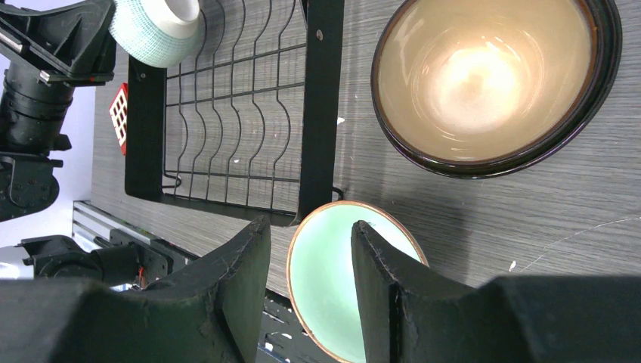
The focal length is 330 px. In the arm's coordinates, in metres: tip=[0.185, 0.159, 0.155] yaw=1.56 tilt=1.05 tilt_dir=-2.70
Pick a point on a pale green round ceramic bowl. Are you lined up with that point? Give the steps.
Pale green round ceramic bowl: at (321, 286)
Where the gripper would land if lowered vertically: (388, 215)
Offset right in the image: about -0.070 m
Offset up in the image: about -0.064 m
Image right, in the arm's axes = (cos(yaw), sin(yaw)) = (cos(1.56), sin(1.56)) = (0.011, 1.000)
Image up, in the arm's axes = (-sin(yaw), cos(yaw)) = (-1.000, 0.011)
Move = offset right * image right + offset up * image up = -0.070 * (0.011, 1.000) + (-0.064) * (-1.000, 0.011) = (0.063, -0.071) m
Goal = tip + move = (0.185, 0.159) + (0.063, -0.071) = (0.248, 0.088) m
Length of the move = sqrt(0.063^2 + (-0.071)^2) = 0.095 m
Lined up (within 0.02 m)? 0.095 >= 0.02, so no
